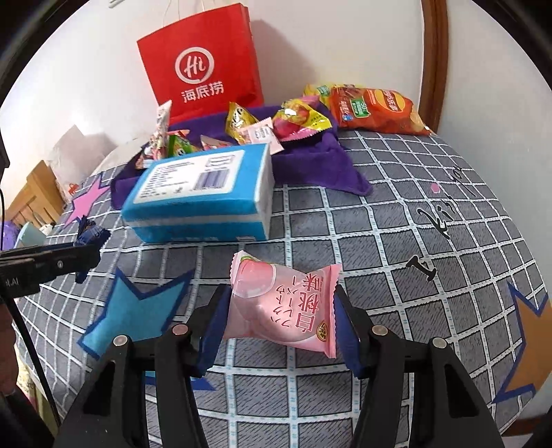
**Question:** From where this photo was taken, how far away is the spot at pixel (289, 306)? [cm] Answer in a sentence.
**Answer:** The z-distance from the camera to the spot at pixel (289, 306) is 10 cm.

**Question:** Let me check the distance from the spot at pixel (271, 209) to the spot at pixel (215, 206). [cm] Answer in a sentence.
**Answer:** The segment joining the spot at pixel (271, 209) and the spot at pixel (215, 206) has a length of 7 cm.

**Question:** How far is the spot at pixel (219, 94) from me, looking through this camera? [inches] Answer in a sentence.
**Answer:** From the lens, the spot at pixel (219, 94) is about 14 in away.

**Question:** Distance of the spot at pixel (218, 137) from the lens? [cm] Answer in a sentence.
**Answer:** The spot at pixel (218, 137) lies at roughly 36 cm from the camera.

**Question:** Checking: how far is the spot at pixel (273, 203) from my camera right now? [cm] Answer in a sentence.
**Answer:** Along the camera's viewing axis, the spot at pixel (273, 203) is 23 cm out.

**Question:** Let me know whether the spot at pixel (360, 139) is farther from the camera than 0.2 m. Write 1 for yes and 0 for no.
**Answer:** 1

